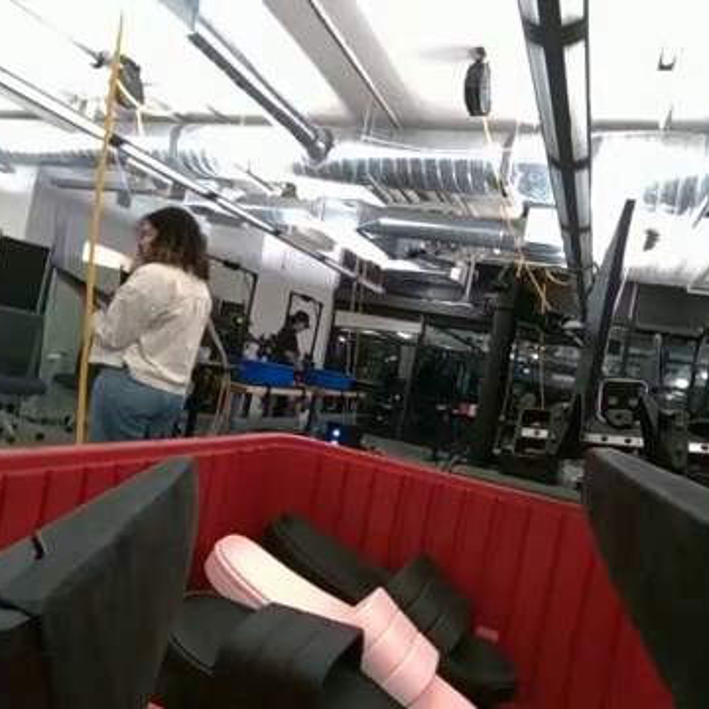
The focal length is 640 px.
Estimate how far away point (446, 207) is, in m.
5.723
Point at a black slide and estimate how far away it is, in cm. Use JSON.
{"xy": [475, 668], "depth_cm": 52.9}
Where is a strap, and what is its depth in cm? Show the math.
Pixel: (424, 591)
Endpoints: (400, 570), (464, 634)
Size in the image = sqrt((464 - 400)**2 + (634 - 570)**2) = 91 px
Physical size ~ 7.7 cm
Distance from the camera = focal length * physical size / size in the image = 640 * 7.7 / 91 = 54.2 cm
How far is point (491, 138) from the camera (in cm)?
468.1
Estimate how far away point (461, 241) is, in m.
5.940
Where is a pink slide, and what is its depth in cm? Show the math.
Pixel: (249, 574)
Endpoints: (219, 542), (436, 674)
Size in the image = sqrt((436 - 219)**2 + (674 - 542)**2) = 254 px
Physical size ~ 19.5 cm
Distance from the camera = focal length * physical size / size in the image = 640 * 19.5 / 254 = 49.1 cm
